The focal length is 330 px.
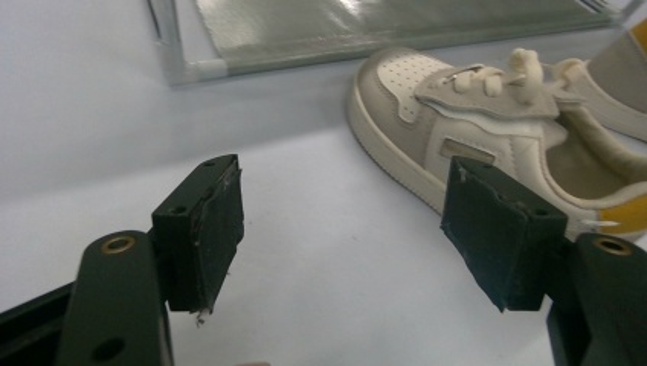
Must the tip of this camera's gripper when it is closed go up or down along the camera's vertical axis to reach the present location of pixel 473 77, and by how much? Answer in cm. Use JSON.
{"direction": "up", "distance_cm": 4.5}

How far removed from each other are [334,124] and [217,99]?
0.072m

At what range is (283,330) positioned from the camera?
0.134 meters

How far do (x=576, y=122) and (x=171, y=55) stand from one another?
21.7cm

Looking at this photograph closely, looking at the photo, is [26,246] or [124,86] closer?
[26,246]

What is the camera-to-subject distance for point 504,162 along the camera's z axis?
139mm

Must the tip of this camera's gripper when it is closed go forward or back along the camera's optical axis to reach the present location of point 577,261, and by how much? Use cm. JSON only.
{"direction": "back", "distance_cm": 4.4}

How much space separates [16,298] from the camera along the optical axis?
0.123m

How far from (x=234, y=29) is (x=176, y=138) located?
0.351 ft

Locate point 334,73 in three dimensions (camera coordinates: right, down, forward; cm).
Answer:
(0.8, -7.7, 23.3)

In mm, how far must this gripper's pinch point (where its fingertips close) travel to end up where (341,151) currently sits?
87

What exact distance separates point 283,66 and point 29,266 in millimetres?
171

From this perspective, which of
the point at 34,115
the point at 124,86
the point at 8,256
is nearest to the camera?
the point at 8,256

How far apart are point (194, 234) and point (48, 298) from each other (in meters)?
0.029

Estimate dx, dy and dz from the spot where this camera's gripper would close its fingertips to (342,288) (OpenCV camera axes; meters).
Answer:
(0.004, 0.052, 0.040)

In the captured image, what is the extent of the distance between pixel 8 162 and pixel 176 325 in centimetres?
11.2

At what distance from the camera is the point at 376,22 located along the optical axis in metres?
0.281

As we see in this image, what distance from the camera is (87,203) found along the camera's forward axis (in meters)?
0.148

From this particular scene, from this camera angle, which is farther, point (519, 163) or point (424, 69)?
point (424, 69)

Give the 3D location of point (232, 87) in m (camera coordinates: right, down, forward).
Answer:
(-0.057, -0.060, 0.206)

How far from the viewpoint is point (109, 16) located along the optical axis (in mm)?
221

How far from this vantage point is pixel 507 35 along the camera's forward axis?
1.020ft

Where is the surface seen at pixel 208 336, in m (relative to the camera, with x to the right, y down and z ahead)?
(-0.045, 0.059, 0.128)

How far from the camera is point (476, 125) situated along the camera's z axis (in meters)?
0.145

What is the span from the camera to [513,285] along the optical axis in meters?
0.074

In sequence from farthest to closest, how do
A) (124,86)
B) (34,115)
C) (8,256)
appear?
(124,86) → (34,115) → (8,256)
